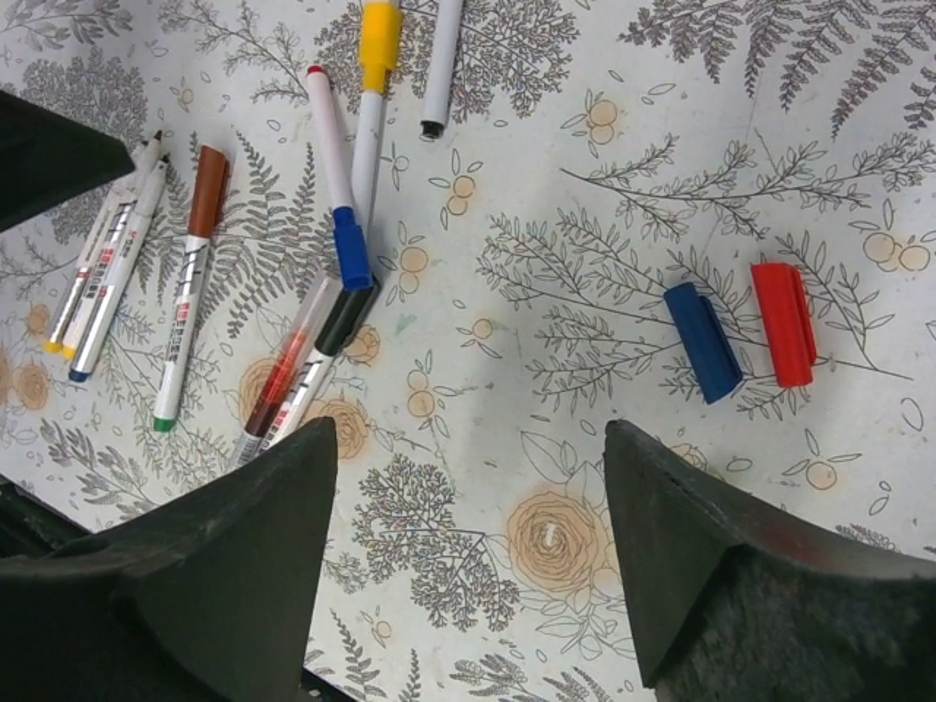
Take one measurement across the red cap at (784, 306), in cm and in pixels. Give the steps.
True size ≈ 4.0 cm
Edges: (774, 263), (802, 384)
Apparent size = √((802 - 774)² + (384 - 263)²) = 124 px
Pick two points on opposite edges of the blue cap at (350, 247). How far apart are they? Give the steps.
True size ≈ 3.6 cm
Edges: (342, 206), (359, 288)
Apparent size = √((359 - 342)² + (288 - 206)²) = 84 px
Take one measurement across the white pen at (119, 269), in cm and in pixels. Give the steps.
True size ≈ 12.9 cm
Edges: (76, 381), (164, 157)
Apparent size = √((164 - 76)² + (381 - 157)²) = 241 px
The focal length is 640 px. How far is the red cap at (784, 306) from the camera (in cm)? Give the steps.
Distance = focal length · true size / apparent size = 640 · 4.0 / 124 = 20.6 cm
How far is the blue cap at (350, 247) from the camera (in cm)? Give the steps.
Distance = focal length · true size / apparent size = 640 · 3.6 / 84 = 27.4 cm
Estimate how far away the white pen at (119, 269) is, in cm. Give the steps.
Distance = focal length · true size / apparent size = 640 · 12.9 / 241 = 34.3 cm
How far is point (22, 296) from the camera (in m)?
0.369
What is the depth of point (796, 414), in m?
0.214
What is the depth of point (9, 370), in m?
0.375
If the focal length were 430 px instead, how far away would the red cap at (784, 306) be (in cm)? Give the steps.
Distance = focal length · true size / apparent size = 430 · 4.0 / 124 = 13.9 cm
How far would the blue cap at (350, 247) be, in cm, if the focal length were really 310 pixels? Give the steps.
Distance = focal length · true size / apparent size = 310 · 3.6 / 84 = 13.3 cm
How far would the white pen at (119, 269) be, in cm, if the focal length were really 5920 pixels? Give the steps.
Distance = focal length · true size / apparent size = 5920 · 12.9 / 241 = 316.9 cm
